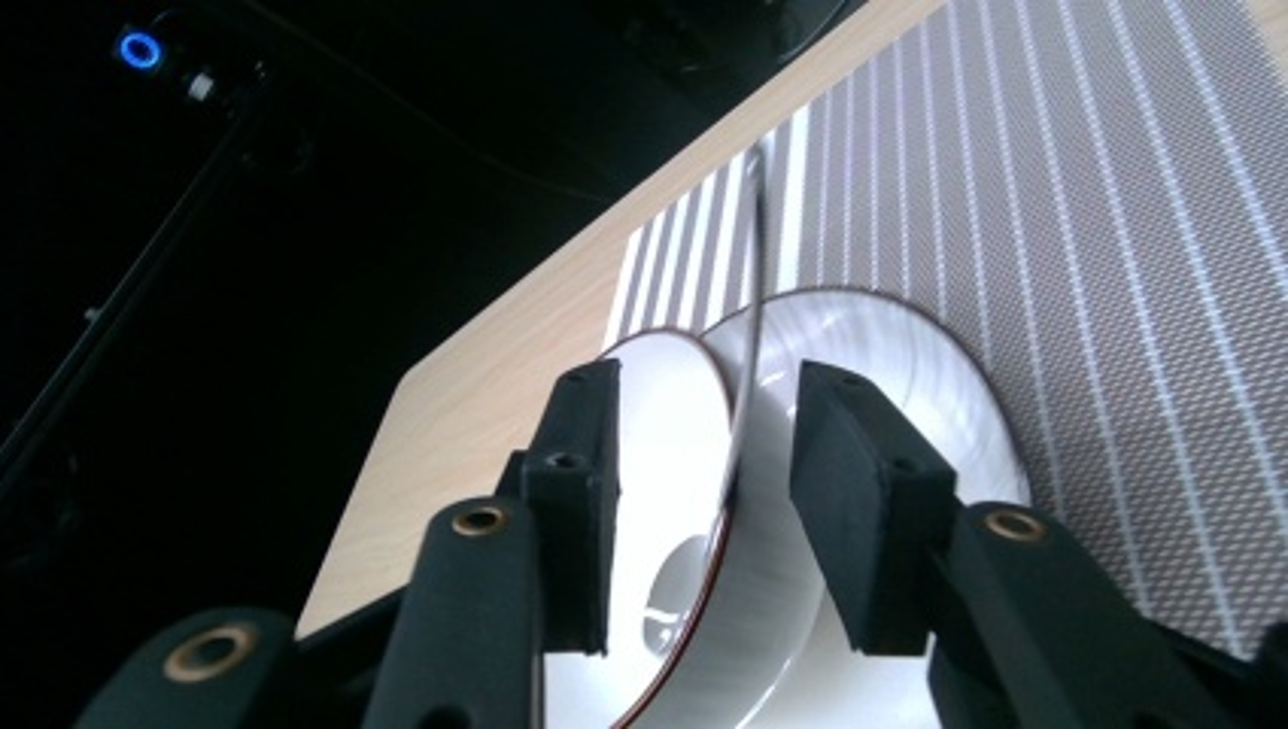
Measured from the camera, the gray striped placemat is 19.0 centimeters away.
